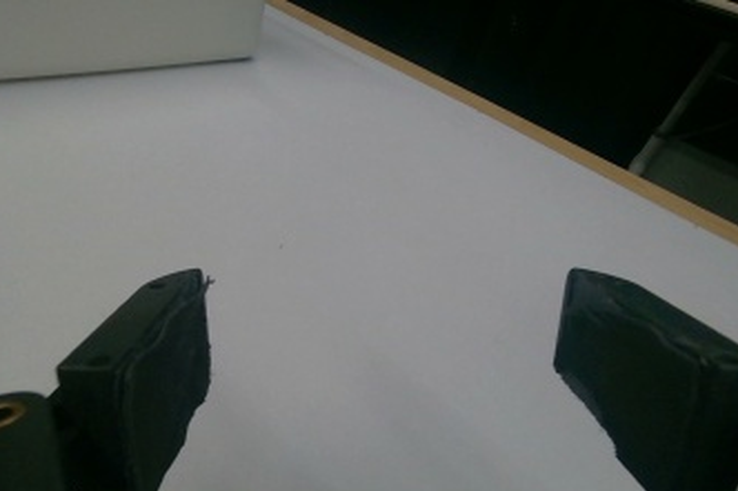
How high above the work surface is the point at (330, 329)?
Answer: 0.0 centimetres.
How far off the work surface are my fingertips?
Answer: 8.2 centimetres.
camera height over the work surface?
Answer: 15.8 centimetres.
